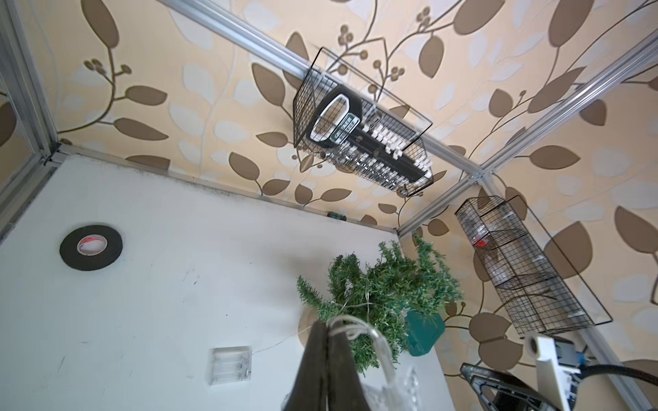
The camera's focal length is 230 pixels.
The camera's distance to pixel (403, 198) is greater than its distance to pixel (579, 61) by 35.3 cm.
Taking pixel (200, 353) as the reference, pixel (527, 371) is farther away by 17.8 cm.
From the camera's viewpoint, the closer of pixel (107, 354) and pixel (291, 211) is pixel (107, 354).
